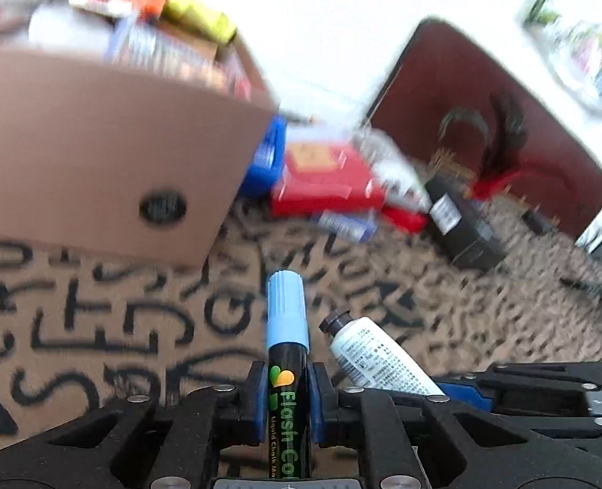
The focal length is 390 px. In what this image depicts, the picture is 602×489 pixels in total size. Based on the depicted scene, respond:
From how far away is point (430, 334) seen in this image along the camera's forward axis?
306 millimetres

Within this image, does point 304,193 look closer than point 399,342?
No

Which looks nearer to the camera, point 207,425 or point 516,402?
point 207,425

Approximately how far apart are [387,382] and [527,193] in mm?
845

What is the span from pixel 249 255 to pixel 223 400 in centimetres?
17.9

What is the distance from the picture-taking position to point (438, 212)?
42.5cm

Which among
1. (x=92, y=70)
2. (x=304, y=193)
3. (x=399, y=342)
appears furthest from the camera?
(x=304, y=193)

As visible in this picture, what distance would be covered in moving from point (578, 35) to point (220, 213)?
763 millimetres

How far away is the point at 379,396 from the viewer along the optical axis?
94 millimetres

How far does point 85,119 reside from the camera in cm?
15.2

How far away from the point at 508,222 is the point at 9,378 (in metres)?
0.78

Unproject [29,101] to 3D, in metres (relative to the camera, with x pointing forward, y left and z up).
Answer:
(0.135, 0.120, 0.067)

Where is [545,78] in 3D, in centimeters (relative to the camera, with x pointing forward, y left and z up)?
(63.3, -50.0, 35.1)

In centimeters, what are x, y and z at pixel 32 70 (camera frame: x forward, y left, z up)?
(12.6, 11.3, 7.8)

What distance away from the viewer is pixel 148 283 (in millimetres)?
213

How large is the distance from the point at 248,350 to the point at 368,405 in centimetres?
13.2

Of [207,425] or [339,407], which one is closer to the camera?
[207,425]

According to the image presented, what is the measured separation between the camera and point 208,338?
0.673 ft

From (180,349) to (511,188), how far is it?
32.78 inches

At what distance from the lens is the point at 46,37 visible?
206mm

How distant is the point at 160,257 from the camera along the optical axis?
0.735 feet

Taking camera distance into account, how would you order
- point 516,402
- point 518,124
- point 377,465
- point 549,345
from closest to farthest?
1. point 377,465
2. point 516,402
3. point 549,345
4. point 518,124

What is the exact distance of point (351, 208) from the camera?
338 mm
